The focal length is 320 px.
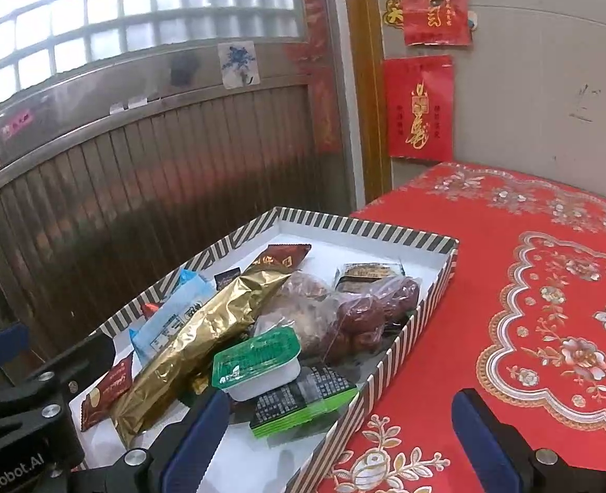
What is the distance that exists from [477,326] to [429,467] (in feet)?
0.412

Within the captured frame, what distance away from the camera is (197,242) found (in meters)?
0.516

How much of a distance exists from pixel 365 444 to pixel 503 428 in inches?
4.35

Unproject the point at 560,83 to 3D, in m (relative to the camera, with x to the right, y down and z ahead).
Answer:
(0.495, -0.368, 0.435)

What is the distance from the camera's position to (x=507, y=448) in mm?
59

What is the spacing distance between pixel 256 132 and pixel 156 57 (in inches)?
9.22

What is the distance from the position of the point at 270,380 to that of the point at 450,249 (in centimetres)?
20.4

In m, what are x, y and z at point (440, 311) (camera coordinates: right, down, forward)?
(0.113, 0.051, 0.244)

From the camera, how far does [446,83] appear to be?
605 mm

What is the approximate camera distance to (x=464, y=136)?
0.639 m

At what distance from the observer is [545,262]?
0.278 metres

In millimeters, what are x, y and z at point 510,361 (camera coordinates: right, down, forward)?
(147, 77, 182)

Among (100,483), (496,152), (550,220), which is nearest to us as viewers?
(100,483)

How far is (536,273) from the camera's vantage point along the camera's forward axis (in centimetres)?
26.6

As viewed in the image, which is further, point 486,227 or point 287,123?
point 287,123

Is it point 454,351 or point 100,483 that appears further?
point 454,351

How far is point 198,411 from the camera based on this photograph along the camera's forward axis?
0.289 ft

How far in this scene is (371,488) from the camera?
130 millimetres

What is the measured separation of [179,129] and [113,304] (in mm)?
275

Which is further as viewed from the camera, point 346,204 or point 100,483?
point 346,204

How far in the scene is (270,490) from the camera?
0.137 meters

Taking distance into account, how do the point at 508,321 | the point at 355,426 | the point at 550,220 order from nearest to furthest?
1. the point at 355,426
2. the point at 508,321
3. the point at 550,220

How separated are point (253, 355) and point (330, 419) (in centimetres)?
6.1
